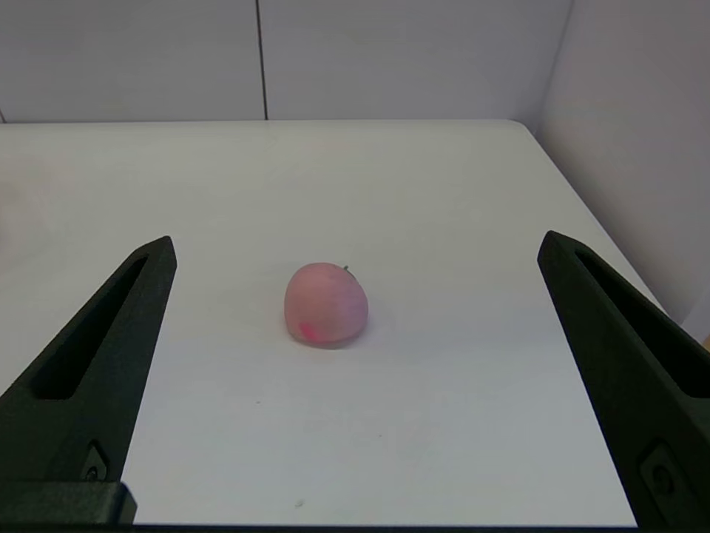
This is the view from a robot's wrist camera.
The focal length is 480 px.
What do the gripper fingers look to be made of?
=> They look like dark, matte plastic or rubber.
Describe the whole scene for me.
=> A single pinkish, peach-like fruit with a small dark stem sits on a white tabletop between two dark gripper fingers. The fingers are open and not touching it. Behind the table is a pale panelled wall, with another pale wall on the right.
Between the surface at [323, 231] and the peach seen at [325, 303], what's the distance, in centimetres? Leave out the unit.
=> 15.2
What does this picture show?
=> A gripper's view of a white table with one pinkish round fruit on it.
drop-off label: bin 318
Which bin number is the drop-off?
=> Bin 318
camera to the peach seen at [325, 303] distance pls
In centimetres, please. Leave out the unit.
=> 33.5
